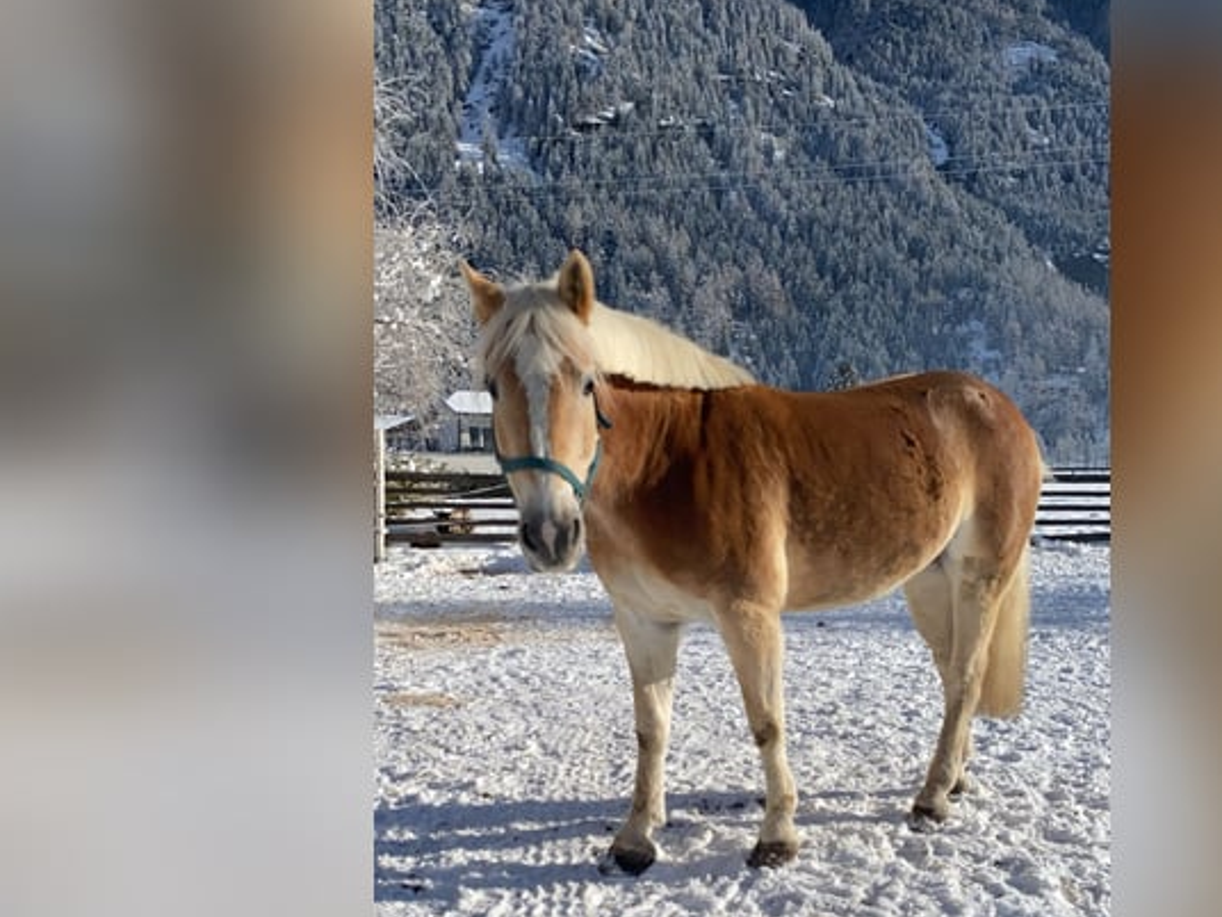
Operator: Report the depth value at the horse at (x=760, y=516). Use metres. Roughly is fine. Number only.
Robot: 3.3
